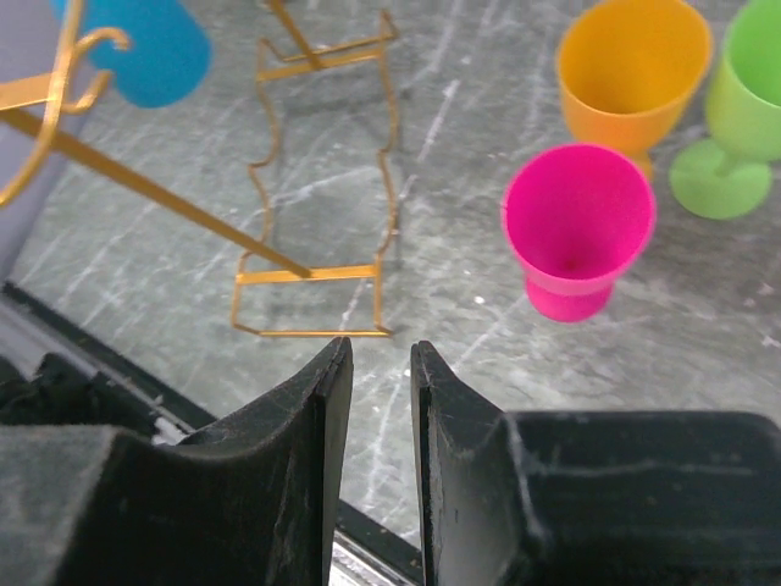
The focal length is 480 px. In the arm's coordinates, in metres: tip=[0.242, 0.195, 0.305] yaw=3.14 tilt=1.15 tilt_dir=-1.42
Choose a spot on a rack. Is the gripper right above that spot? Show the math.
Rack: at (46, 88)
Going straight down, the gripper lands at: (504, 384)
Offset right in the image: about -0.132 m
Offset up in the image: about 0.101 m
Image right, in the arm's axes = (cos(yaw), sin(yaw)) = (cos(3.14), sin(3.14)) = (-1.000, 0.002)
Image up, in the arm's axes = (-sin(yaw), cos(yaw)) = (-0.002, -1.000)
Move = offset right * image right + offset up * image up = -0.132 * (-1.000, 0.002) + 0.101 * (-0.002, -1.000) = (0.132, -0.101) m
New position = tip + move = (0.242, 0.195) + (0.132, -0.101) = (0.374, 0.094) m
Distance to move = sqrt(0.132^2 + (-0.101)^2) = 0.166 m
Lined up (within 0.02 m)? 0.166 >= 0.02, so no
